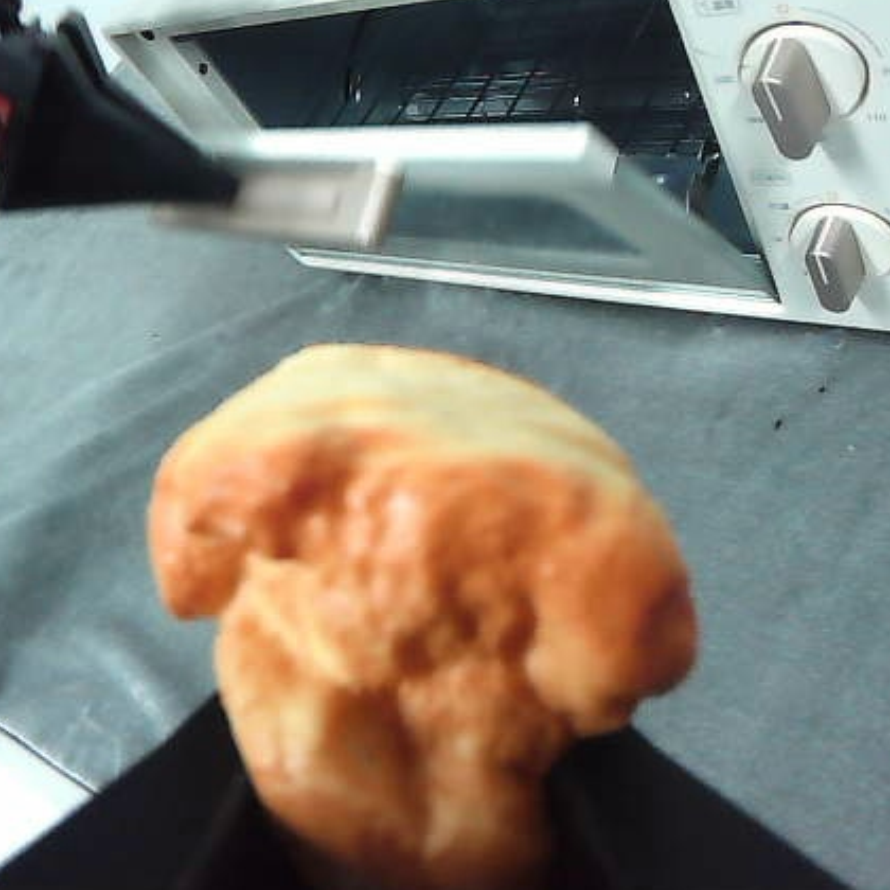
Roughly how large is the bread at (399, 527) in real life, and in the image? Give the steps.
Actual span ≈ 5.1 cm
Endpoints: (313, 348), (550, 840)
Span in pixels = √((550 - 313)² + (840 - 348)²) = 546 px
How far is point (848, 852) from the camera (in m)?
0.30
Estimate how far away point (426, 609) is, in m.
0.07
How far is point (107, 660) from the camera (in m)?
0.51
